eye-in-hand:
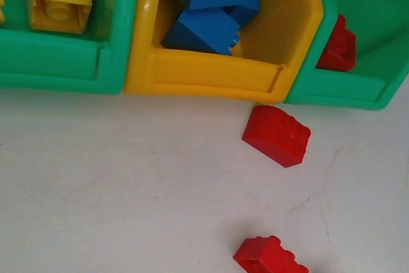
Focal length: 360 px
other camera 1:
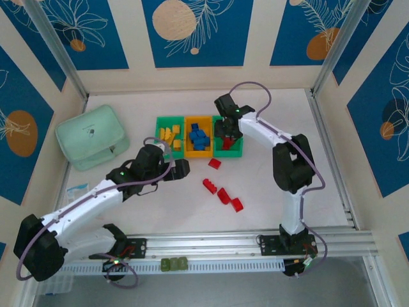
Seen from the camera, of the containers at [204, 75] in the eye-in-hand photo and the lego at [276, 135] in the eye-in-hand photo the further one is the lego.
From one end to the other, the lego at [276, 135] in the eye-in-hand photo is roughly 2.0 in.
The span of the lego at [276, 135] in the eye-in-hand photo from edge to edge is 1.4 in.
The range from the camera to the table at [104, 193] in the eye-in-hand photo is 8.7 in.
